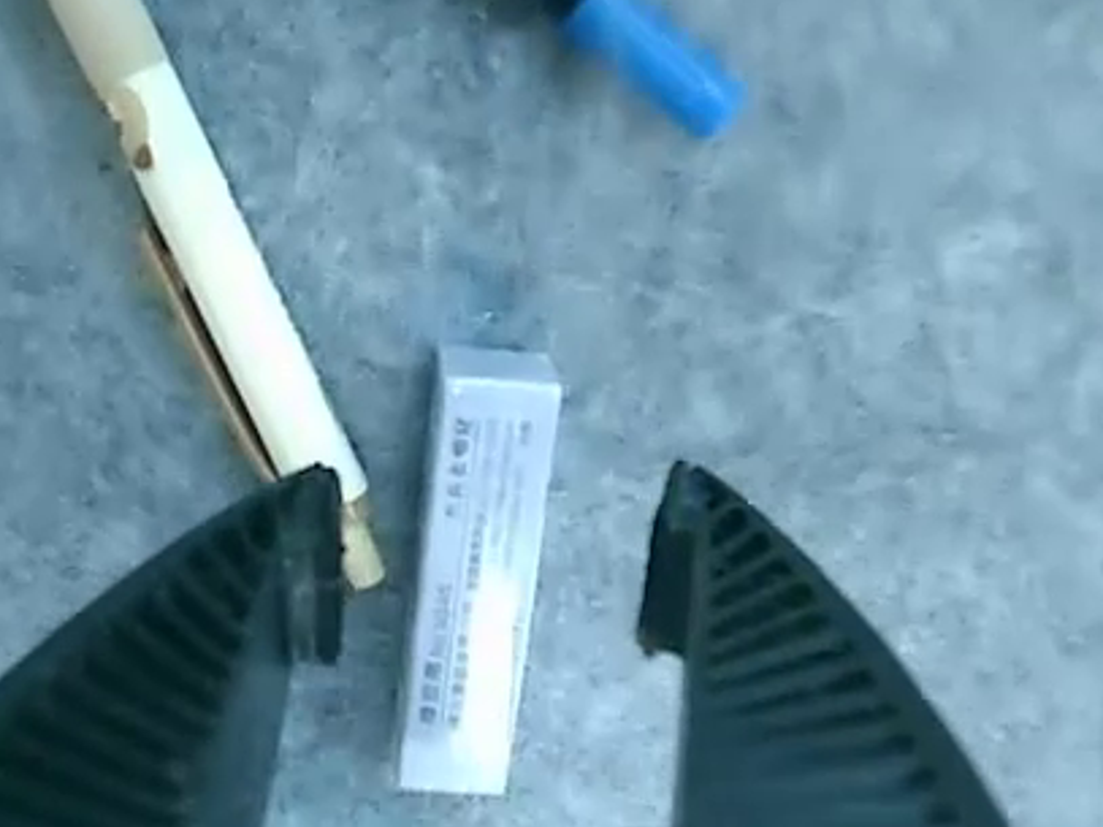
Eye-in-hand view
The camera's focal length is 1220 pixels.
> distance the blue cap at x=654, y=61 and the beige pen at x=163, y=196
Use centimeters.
6.8 centimeters
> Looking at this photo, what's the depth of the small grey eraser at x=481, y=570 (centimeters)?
16.8 centimeters
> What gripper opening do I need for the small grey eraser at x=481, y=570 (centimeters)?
1.7 centimeters
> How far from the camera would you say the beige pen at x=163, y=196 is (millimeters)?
163 millimeters
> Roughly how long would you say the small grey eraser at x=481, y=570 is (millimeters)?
65 millimeters
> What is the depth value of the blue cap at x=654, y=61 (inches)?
6.4 inches
